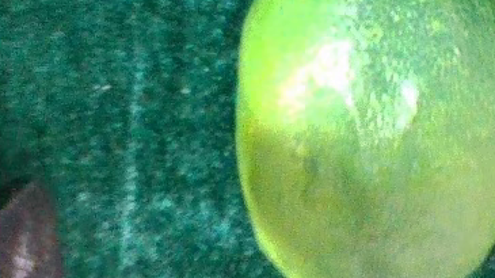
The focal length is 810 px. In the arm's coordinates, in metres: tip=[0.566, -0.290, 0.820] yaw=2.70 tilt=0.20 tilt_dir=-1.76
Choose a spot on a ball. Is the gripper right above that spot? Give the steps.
Ball: at (383, 109)
Spot straight below the gripper: (378, 159)
Offset right in the picture ≈ 0.001 m
Offset up in the picture ≈ 0.009 m
Picture right, in the arm's axes = (cos(yaw), sin(yaw)) = (cos(2.70), sin(2.70)) = (-0.904, 0.427)
Picture up, in the arm's axes = (-sin(yaw), cos(yaw)) = (-0.427, -0.904)
Move = offset right * picture right + offset up * picture up = 0.001 * (-0.904, 0.427) + 0.009 * (-0.427, -0.904) = (-0.005, -0.008) m
Goal = tip + move = (0.566, -0.290) + (-0.005, -0.008) = (0.561, -0.298) m
Distance to move = sqrt((-0.005)^2 + (-0.008)^2) = 0.009 m
Lined up (within 0.02 m)? 0.009 < 0.02, so yes
